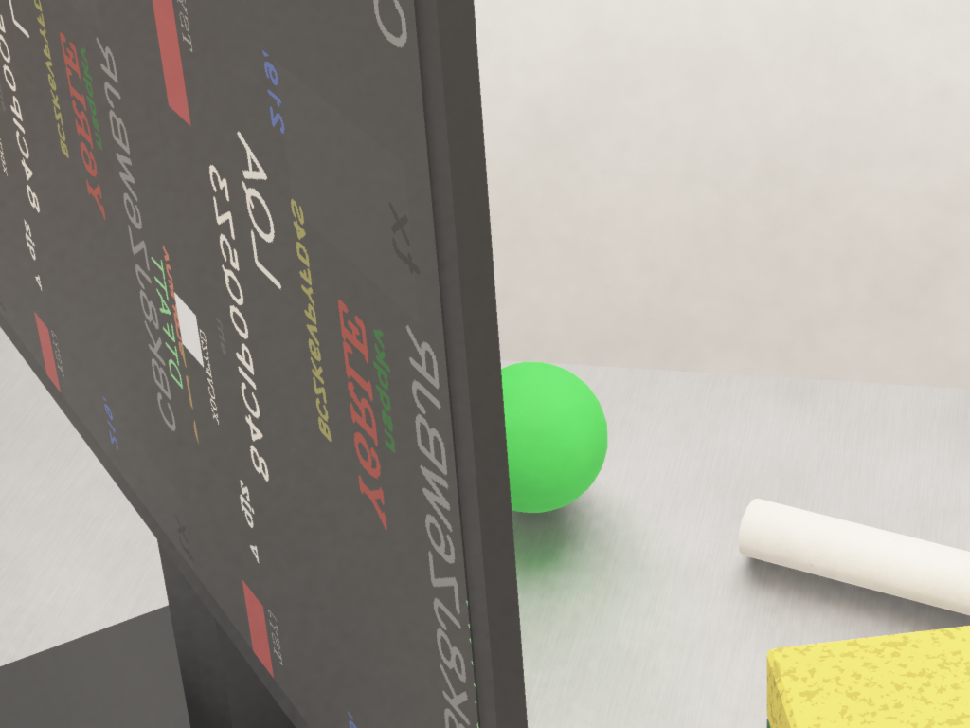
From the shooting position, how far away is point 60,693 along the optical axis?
2.885 feet

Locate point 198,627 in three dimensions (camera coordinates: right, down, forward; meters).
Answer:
(-0.103, 0.095, 0.791)

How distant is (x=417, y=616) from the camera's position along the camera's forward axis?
0.537m

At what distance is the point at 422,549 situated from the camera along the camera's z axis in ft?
1.701

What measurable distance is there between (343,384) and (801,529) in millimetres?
423

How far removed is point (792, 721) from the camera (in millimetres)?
793

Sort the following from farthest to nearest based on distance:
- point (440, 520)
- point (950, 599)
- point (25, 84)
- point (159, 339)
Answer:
point (950, 599), point (25, 84), point (159, 339), point (440, 520)

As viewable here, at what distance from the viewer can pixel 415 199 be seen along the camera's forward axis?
0.456m

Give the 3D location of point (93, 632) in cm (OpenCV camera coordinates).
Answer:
(-16.2, 11.1, 91.2)

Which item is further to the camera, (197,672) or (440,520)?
(197,672)

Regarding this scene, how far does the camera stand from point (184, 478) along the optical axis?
2.301ft

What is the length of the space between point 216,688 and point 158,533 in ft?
0.231

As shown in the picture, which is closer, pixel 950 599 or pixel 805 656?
pixel 805 656

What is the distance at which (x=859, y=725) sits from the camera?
787 mm

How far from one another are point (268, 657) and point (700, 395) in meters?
0.421

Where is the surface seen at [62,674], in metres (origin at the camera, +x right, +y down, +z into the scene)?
(-0.171, 0.125, 0.889)

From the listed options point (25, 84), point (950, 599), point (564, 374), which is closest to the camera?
point (25, 84)

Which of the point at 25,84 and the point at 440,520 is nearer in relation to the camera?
the point at 440,520

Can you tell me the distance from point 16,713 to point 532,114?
474 millimetres

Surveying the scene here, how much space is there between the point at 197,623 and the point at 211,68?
0.294 meters

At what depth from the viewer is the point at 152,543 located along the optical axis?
980mm

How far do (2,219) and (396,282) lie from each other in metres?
0.387

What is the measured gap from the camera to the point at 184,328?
2.123 feet
